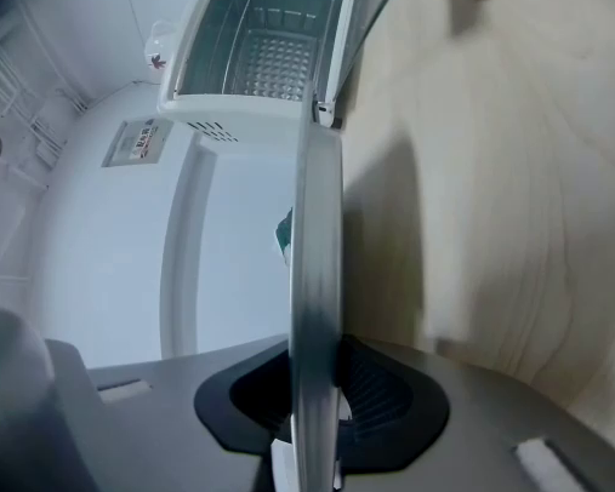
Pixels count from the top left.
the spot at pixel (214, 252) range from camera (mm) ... 1103
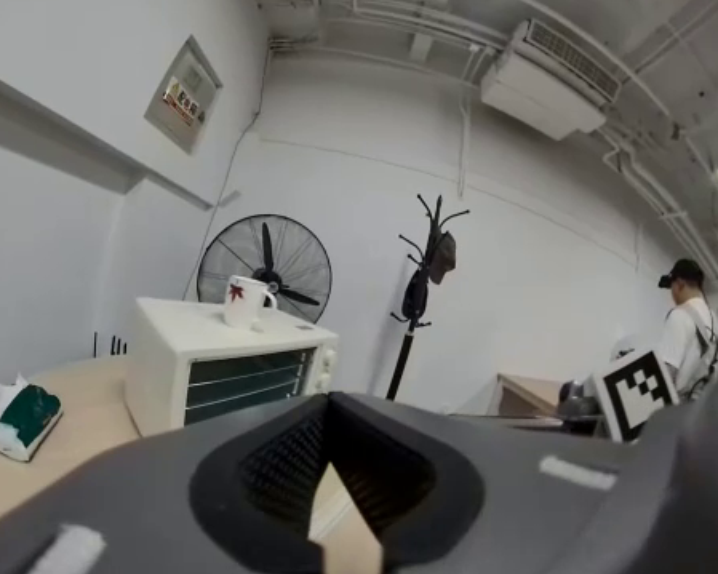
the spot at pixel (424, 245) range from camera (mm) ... 1742
